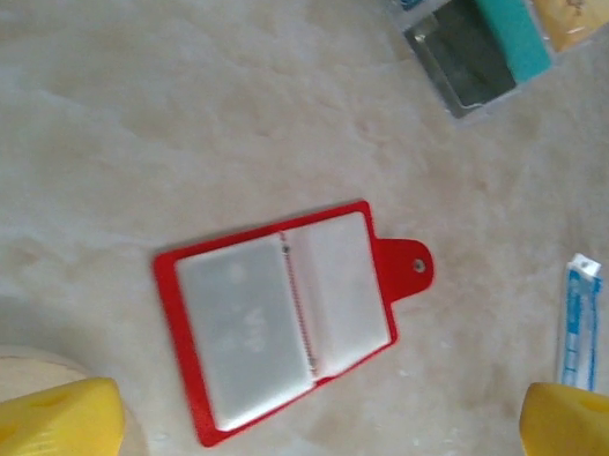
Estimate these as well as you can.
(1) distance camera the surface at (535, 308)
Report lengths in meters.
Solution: 0.45 m
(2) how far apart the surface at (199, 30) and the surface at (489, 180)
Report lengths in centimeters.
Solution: 29 cm
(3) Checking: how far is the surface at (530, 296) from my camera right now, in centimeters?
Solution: 45 cm
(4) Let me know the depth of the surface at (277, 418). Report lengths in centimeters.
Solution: 27 cm
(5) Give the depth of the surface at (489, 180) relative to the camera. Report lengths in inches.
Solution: 17 in
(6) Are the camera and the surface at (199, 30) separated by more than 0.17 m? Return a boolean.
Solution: true
